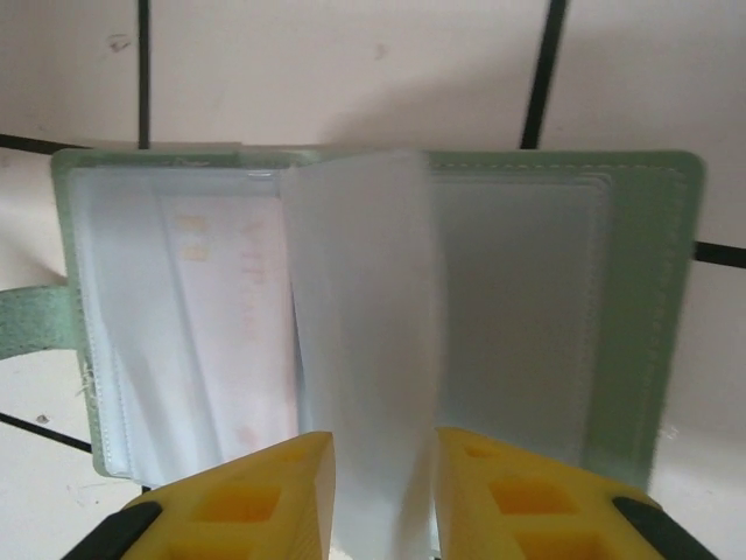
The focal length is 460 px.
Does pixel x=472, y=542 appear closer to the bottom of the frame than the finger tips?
yes
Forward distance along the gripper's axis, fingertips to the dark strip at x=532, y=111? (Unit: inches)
1.4
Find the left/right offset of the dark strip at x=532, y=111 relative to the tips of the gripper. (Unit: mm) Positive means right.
31
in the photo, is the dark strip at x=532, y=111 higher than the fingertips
yes
